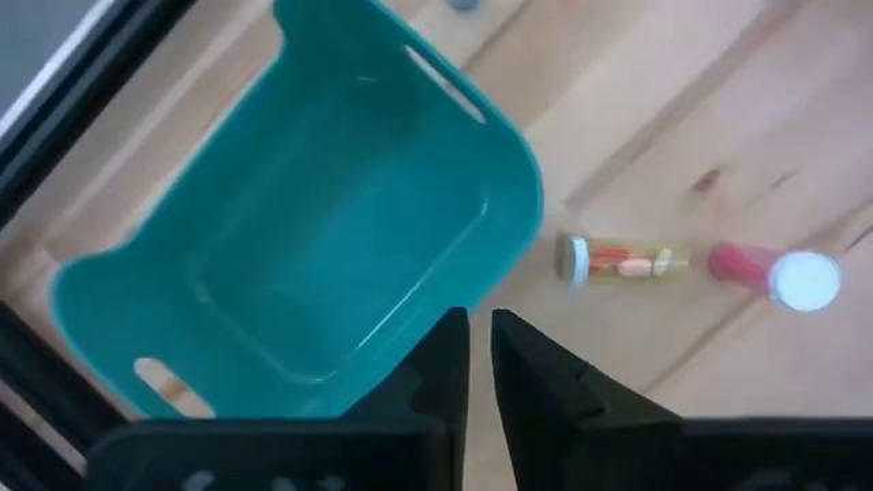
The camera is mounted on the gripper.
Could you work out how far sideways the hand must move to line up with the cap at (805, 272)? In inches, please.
Right 6.4 in
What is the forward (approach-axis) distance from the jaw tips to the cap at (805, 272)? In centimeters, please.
9.5 cm
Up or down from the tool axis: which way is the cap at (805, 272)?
Down
